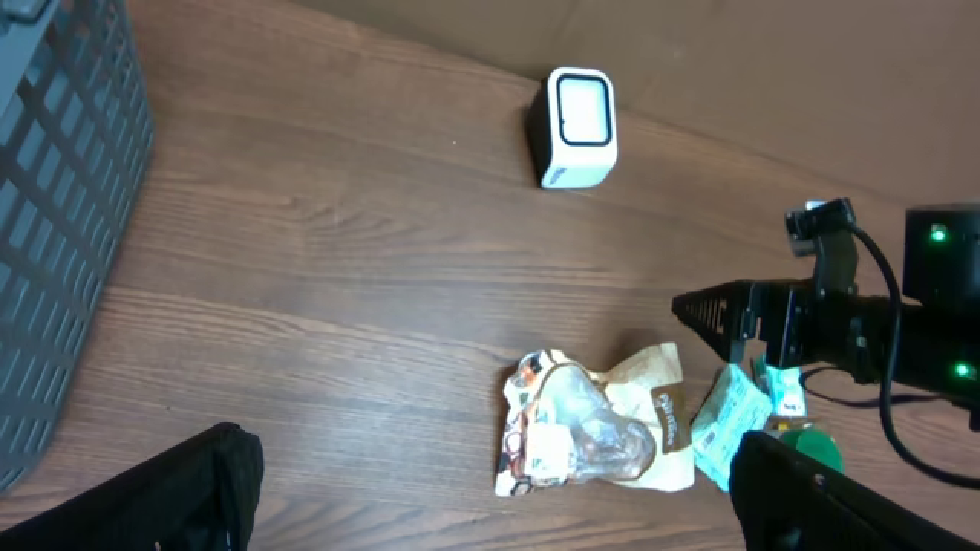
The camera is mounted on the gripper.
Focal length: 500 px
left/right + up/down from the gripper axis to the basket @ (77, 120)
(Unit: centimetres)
Left by 25.2 centimetres, up by 2.6 centimetres
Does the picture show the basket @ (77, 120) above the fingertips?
Yes
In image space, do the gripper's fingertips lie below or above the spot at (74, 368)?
Below
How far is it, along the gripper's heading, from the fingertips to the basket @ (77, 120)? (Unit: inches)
9.4 inches
